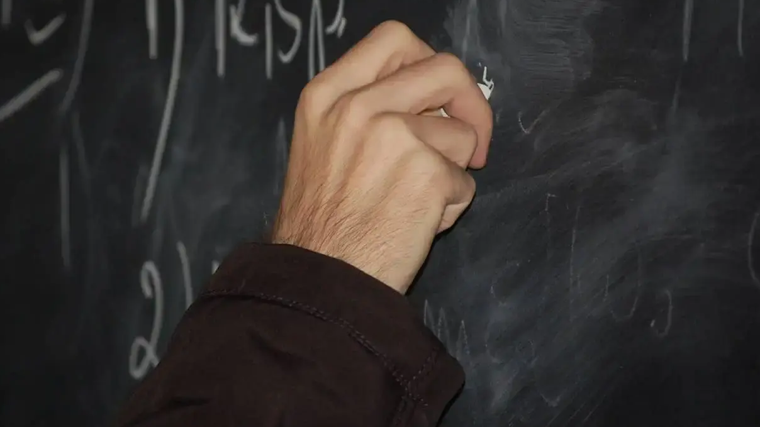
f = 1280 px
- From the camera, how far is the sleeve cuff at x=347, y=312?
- ~60.3 cm
